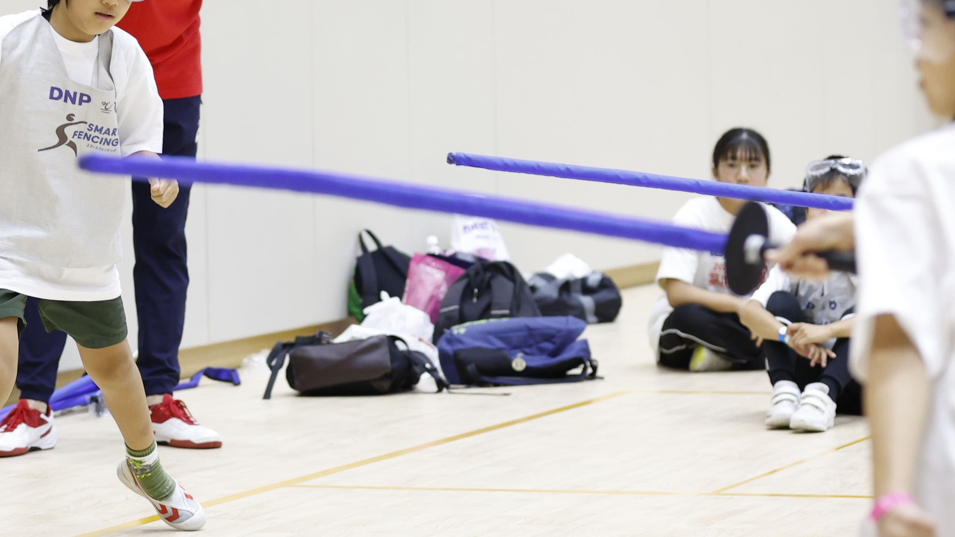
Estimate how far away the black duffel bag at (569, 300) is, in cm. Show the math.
Endpoints: (533, 297), (621, 297)
True size: about 35.9 cm
Size in the image = 621 - 533 = 88 px
Focal length: about 3220 px
Depth = focal length * true size / size in the image = 3220 * 35.9 / 88 = 1313.6 cm
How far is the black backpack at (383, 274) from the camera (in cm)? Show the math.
Endpoints: (369, 230), (357, 320)
True size: about 34.6 cm
Size in the image = sqrt((369 - 357)^2 + (320 - 230)^2) = 91 px
Depth = focal length * true size / size in the image = 3220 * 34.6 / 91 = 1224.3 cm
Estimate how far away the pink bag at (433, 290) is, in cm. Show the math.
Endpoints: (462, 268), (432, 322)
True size: about 23.3 cm
Size in the image = sqrt((462 - 432)^2 + (322 - 268)^2) = 62 px
Depth = focal length * true size / size in the image = 3220 * 23.3 / 62 = 1210.1 cm
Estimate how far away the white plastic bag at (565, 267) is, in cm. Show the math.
Endpoints: (543, 270), (592, 271)
True size: about 20.7 cm
Size in the image = sqrt((592 - 543)^2 + (271 - 270)^2) = 49 px
Depth = focal length * true size / size in the image = 3220 * 20.7 / 49 = 1360.3 cm
